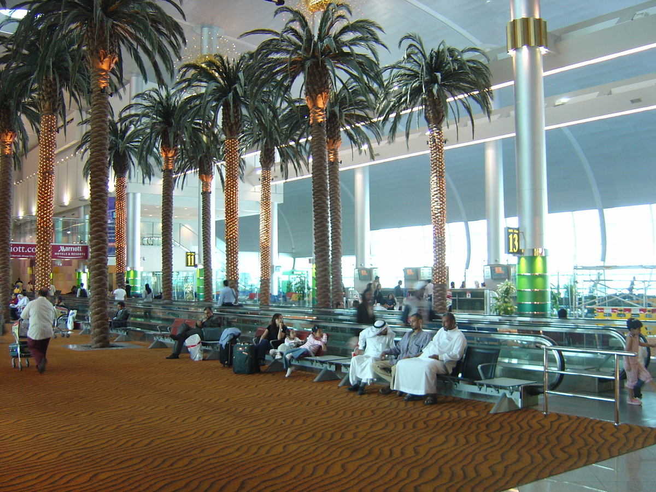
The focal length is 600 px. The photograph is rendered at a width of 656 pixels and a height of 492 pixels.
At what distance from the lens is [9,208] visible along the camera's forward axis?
22.7 m

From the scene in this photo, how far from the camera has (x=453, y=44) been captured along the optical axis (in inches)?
1195

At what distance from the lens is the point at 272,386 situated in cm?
1060

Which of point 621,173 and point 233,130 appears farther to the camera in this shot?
point 621,173

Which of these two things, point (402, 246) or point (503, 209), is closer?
point (503, 209)

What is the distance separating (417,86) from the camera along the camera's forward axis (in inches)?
749

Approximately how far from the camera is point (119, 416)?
315 inches

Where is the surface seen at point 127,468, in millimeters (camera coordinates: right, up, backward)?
(-1864, -2067, -5613)

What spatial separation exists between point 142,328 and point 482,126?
17.2 m

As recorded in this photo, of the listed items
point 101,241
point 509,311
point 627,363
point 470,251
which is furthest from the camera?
point 470,251

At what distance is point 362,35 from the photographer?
17.9 m

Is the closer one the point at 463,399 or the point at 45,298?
the point at 463,399

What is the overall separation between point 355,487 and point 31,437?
4.07 m

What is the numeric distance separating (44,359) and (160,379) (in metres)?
2.79

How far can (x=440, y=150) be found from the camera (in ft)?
64.0

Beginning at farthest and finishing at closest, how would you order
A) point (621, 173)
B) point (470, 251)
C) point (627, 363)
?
point (470, 251), point (621, 173), point (627, 363)

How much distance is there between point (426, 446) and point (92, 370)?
28.7ft

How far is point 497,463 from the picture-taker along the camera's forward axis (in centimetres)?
575

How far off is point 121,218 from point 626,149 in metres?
28.7

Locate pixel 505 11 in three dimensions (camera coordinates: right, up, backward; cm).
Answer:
(791, 1041, -2689)

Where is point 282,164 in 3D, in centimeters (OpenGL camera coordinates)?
(-233, 414, -3086)

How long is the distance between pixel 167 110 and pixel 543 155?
1435 cm

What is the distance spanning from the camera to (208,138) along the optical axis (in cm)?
2370
